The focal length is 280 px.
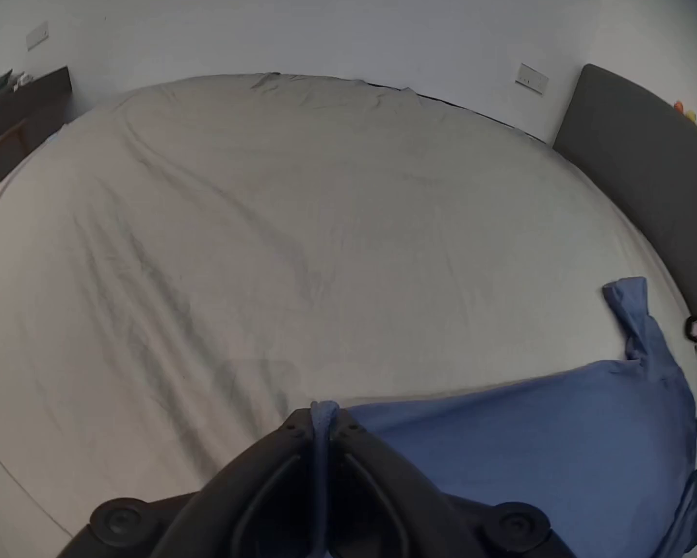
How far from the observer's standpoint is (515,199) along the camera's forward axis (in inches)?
16.03

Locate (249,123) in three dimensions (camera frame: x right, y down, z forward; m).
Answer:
(-0.175, -0.290, 0.435)

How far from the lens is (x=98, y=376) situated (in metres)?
0.128

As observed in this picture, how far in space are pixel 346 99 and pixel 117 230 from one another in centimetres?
63.4

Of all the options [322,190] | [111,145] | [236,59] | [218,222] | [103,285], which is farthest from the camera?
[236,59]

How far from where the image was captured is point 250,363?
0.534 ft

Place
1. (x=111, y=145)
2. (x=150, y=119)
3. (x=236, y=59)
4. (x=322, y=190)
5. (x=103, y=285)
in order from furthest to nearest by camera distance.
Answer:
(x=236, y=59)
(x=150, y=119)
(x=111, y=145)
(x=322, y=190)
(x=103, y=285)

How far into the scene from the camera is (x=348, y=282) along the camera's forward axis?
0.222 meters

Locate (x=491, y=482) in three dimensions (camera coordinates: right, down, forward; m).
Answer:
(0.097, 0.129, 0.131)

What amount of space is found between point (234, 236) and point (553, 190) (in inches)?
26.48

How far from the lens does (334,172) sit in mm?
341

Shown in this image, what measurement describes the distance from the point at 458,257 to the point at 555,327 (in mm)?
130

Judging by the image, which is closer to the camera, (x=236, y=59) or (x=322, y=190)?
(x=322, y=190)

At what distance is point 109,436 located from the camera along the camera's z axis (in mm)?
106

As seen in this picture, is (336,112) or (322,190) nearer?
(322,190)

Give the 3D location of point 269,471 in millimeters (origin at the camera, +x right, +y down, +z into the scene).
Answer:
(-21, 54, 63)

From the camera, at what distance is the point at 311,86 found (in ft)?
2.310

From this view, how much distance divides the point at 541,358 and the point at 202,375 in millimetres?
276

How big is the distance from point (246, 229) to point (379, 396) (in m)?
0.185

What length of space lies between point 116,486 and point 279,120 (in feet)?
1.844

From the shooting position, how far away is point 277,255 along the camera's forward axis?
0.229 meters

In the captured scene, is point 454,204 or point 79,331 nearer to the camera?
point 79,331

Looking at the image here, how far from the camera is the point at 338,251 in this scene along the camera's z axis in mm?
244
